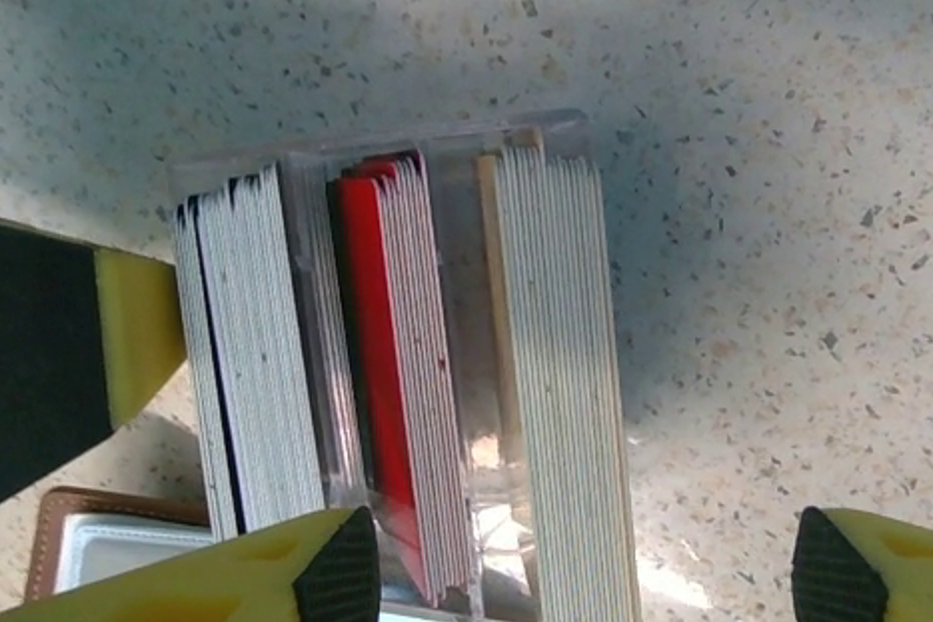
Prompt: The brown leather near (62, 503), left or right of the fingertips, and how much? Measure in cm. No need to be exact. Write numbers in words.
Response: Left fourteen centimetres

